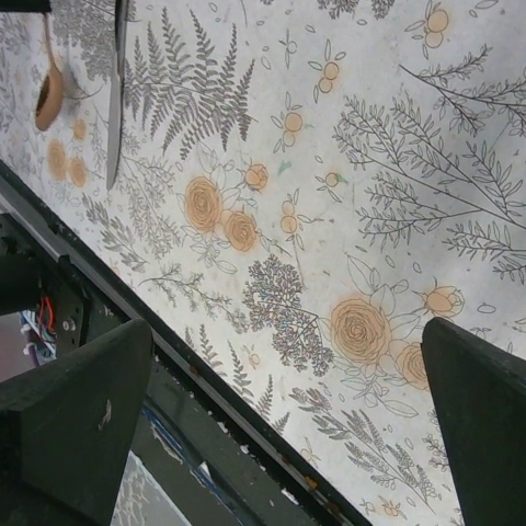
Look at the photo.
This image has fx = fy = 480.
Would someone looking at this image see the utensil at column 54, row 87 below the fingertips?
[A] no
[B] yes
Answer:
A
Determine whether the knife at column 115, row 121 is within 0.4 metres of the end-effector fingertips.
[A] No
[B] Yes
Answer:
B
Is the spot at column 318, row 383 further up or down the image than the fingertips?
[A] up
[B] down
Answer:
B
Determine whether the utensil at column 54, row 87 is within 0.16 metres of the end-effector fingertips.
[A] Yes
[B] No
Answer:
B
